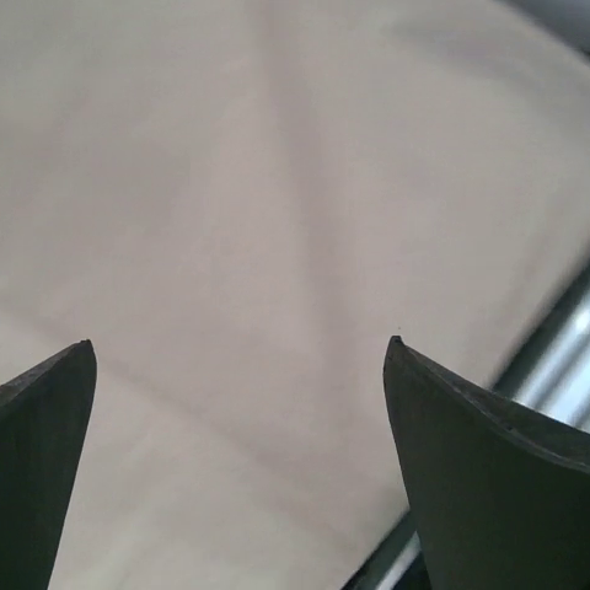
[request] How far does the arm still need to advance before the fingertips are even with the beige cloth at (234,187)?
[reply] Approximately 14.7 centimeters.
